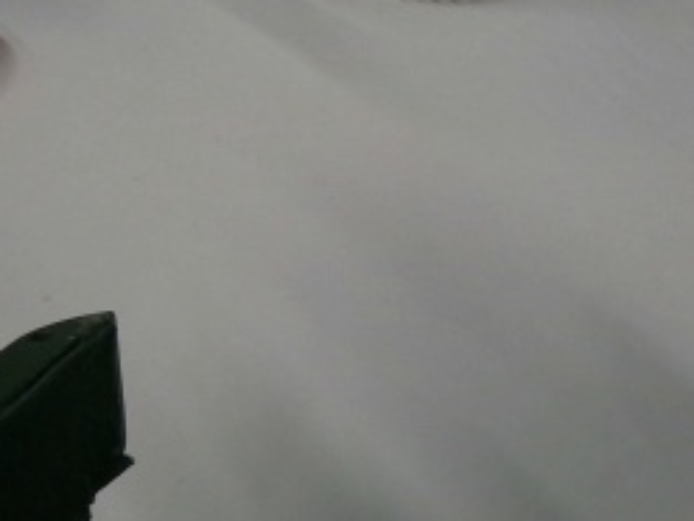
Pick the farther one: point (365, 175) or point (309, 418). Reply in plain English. Depth comparison of point (365, 175) and point (309, 418): the farther is point (365, 175).
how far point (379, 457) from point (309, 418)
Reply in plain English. Measured point to point, point (379, 457) and point (309, 418) are 2.0 centimeters apart.
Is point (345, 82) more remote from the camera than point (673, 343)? Yes
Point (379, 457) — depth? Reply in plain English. Along the camera's viewing axis, point (379, 457) is 13.6 centimeters out.
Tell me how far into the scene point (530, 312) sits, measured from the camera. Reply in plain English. The distance from the camera to point (530, 312) is 15.4 centimeters.
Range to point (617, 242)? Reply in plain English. The depth at point (617, 242) is 16.3 centimeters.
